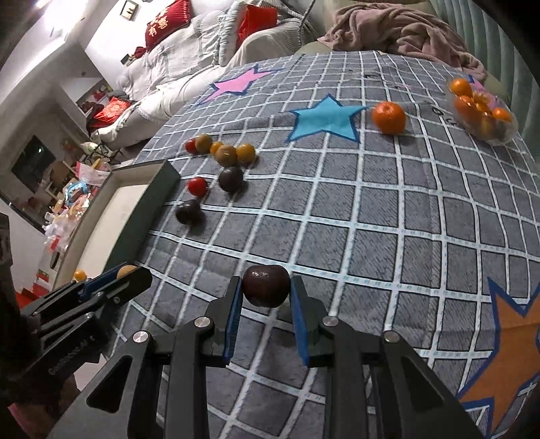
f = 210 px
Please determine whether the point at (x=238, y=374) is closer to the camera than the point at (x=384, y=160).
yes
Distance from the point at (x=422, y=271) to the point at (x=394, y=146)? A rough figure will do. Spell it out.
thirteen centimetres
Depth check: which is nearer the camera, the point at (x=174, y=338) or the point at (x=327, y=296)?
the point at (x=174, y=338)
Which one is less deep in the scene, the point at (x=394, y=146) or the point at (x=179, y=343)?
the point at (x=179, y=343)
